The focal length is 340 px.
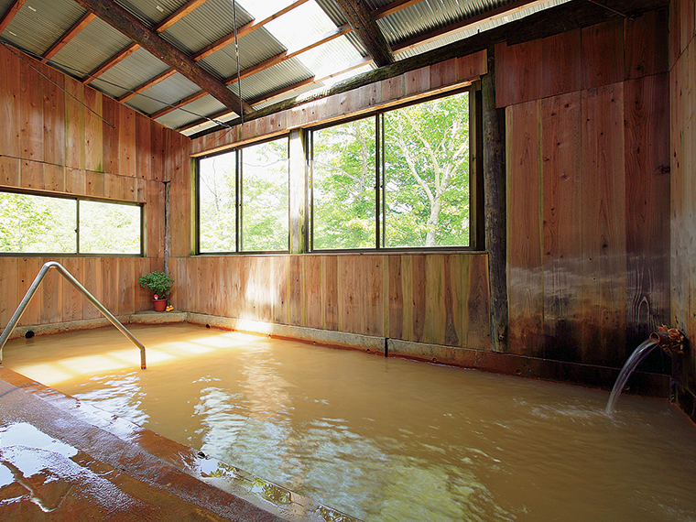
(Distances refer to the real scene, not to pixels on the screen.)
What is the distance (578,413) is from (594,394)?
18.6 inches

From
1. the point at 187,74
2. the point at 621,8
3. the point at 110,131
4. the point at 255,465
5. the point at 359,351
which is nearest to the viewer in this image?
the point at 255,465

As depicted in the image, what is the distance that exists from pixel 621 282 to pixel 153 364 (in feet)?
13.1

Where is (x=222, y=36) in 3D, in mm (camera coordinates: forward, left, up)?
(4086, 1505, 2687)

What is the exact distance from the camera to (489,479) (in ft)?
4.86

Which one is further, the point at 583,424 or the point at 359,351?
the point at 359,351

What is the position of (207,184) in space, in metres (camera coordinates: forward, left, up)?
(5.75, 2.36, 1.29)

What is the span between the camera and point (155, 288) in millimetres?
5590

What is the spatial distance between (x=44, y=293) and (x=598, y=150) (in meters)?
6.52

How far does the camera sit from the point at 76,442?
119cm

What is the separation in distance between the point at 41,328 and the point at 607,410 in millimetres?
6276

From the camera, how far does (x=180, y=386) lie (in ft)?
8.63

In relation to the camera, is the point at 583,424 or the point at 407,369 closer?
the point at 583,424

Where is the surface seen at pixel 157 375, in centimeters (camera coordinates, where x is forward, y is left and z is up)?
(290, 162, -97)

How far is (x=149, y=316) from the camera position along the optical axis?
5.53m

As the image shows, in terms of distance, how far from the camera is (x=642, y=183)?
244cm

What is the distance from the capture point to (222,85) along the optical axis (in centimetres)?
482

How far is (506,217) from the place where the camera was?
296 cm

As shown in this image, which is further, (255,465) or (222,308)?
(222,308)

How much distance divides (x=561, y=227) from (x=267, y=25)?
368 cm

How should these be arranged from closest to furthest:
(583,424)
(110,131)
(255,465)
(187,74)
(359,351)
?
(255,465) → (583,424) → (359,351) → (187,74) → (110,131)

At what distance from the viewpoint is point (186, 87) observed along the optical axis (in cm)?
496

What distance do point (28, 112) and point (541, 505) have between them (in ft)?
21.8
